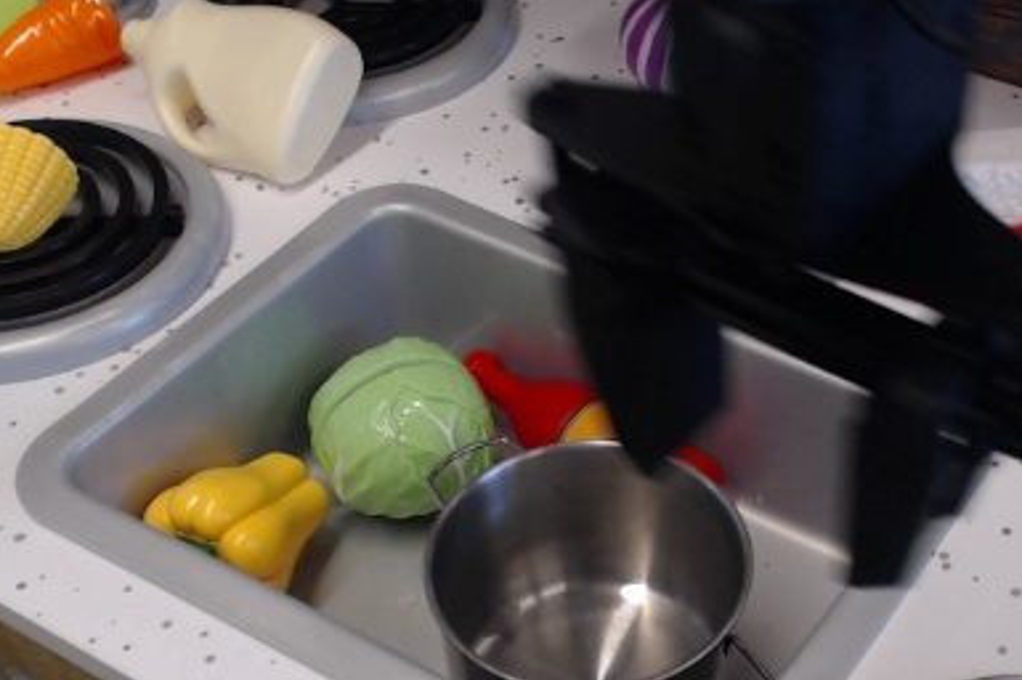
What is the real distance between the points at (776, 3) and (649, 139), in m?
0.059
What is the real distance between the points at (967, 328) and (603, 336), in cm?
6.8
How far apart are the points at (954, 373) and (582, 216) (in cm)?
7.2
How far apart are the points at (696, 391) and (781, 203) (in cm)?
7.6
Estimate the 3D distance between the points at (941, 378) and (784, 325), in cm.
3.3
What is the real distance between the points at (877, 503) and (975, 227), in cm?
4.8
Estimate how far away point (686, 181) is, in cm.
25.0
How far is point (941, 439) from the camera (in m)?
0.249
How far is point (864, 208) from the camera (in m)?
0.249
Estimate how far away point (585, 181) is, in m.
0.276
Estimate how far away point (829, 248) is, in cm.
24.4
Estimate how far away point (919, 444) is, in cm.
24.8
